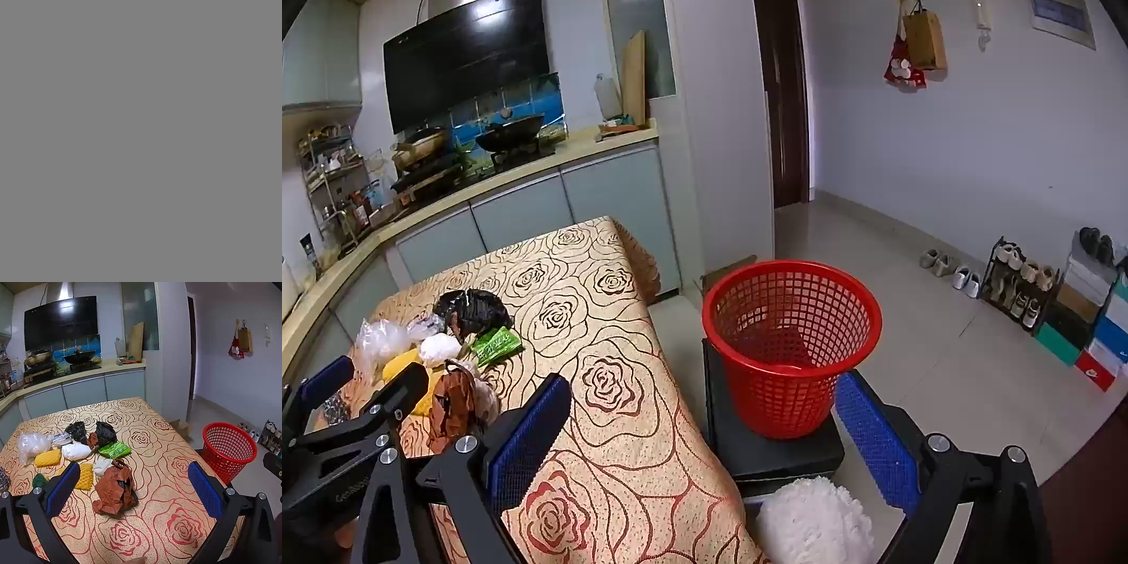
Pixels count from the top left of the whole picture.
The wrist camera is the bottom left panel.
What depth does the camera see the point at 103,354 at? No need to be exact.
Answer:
56 inches
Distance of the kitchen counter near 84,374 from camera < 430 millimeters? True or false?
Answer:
false
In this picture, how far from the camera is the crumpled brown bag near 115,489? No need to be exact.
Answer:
7 inches
